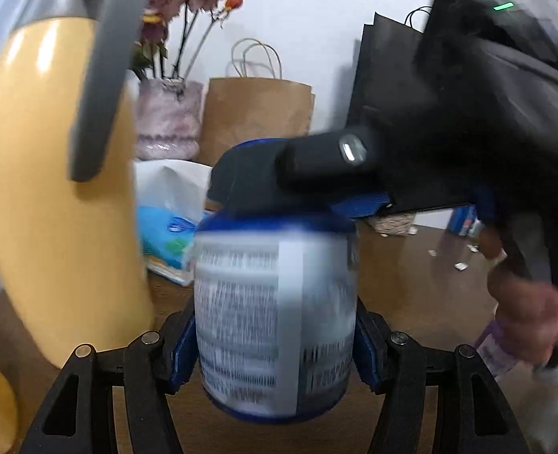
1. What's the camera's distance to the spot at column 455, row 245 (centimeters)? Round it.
Roughly 53 centimeters.
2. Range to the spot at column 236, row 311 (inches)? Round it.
Roughly 3 inches.
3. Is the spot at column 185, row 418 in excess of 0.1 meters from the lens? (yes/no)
Yes.
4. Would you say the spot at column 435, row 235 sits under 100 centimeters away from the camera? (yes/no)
Yes.
